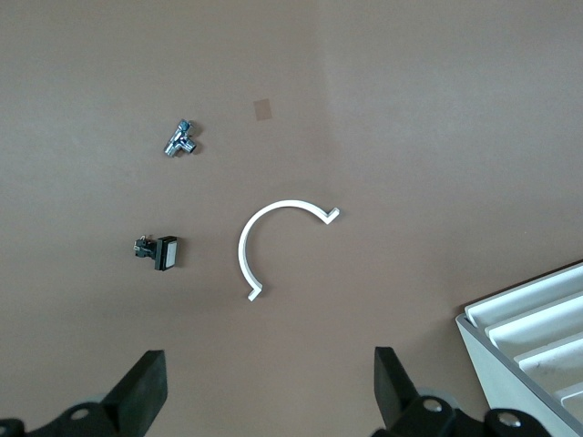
Q1. Does the spot at pixel 474,217 lie beyond 9 in of the camera?
A1. Yes

Q2. Quick one: depth of the spot at pixel 240,115? (in inches)
A2. Approx. 21.1 in

Q3. Is the separation between the spot at pixel 86,108 and the camera under 10 in?
A3. No

Q4. Camera distance of the spot at pixel 319,371? (in inches)
A4. Approx. 23.4 in

Q5. Tell me if the spot at pixel 120,48 is nearer to the camera than 40 in.
A5. Yes

